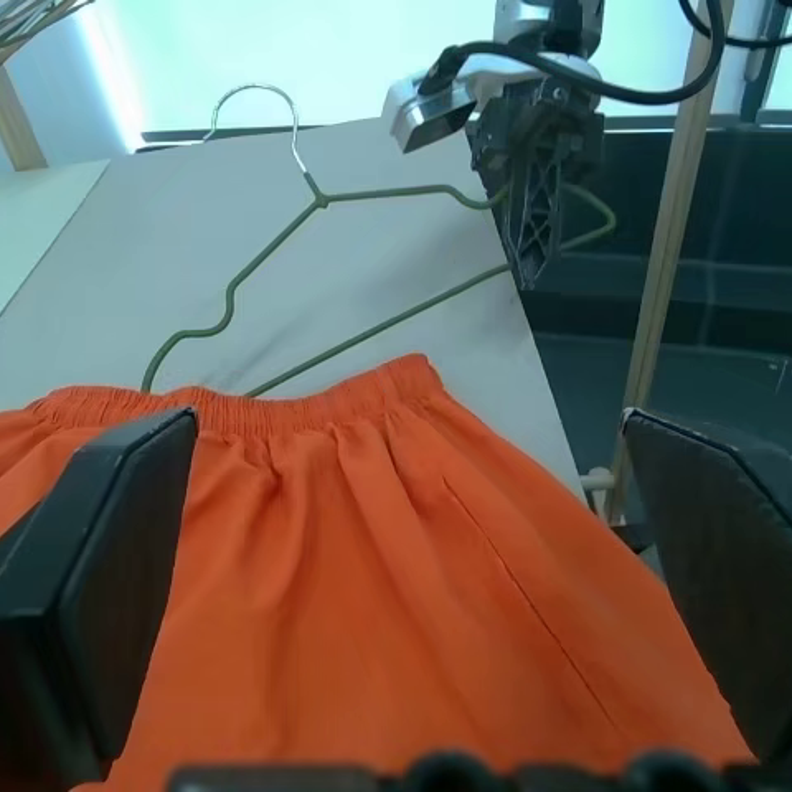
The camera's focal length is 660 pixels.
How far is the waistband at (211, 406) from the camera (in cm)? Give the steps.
Real size ≈ 21.1 cm
Endpoints: (48, 422), (441, 385)
Size in the image = √((441 - 48)² + (422 - 385)²) = 395 px
Distance = focal length × real size / size in the image = 660 × 21.1 / 395 = 35.3 cm
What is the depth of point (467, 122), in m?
0.383
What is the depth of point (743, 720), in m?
0.074
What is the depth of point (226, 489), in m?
0.298
